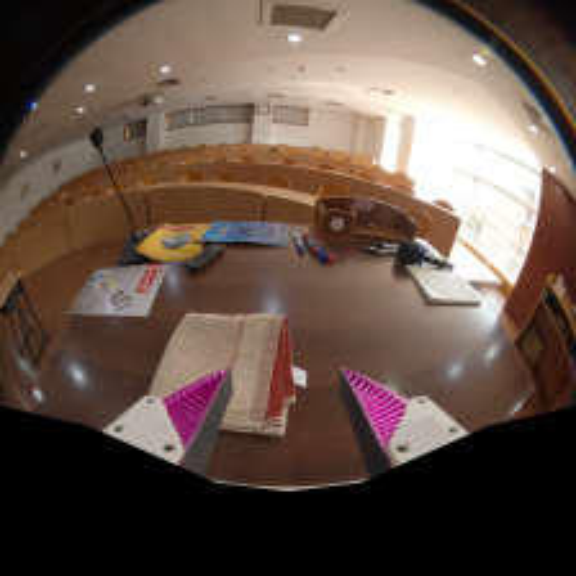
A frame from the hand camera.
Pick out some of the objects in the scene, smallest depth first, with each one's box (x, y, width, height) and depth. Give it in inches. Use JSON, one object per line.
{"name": "beige folded towel", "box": [149, 314, 147, 123], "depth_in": 12.6}
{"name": "black gooseneck microphone", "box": [90, 129, 59, 136], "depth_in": 21.4}
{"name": "white notebook", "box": [406, 265, 75, 41], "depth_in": 22.4}
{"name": "black remote control", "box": [185, 244, 41, 29], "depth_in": 22.9}
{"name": "yellow magazine", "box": [136, 224, 75, 38], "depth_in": 25.2}
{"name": "black handheld microphone", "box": [399, 242, 54, 28], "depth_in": 26.2}
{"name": "wooden desk organizer", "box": [314, 195, 103, 47], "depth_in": 28.6}
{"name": "blue magazine", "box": [201, 221, 87, 26], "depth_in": 29.0}
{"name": "wooden chair", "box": [406, 211, 26, 28], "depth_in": 74.9}
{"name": "wooden chair", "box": [267, 175, 24, 13], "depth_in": 99.1}
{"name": "wooden chair", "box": [316, 183, 34, 15], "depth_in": 99.7}
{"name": "wooden chair", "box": [180, 170, 26, 13], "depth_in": 112.0}
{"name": "wooden chair", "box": [139, 175, 18, 13], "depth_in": 116.9}

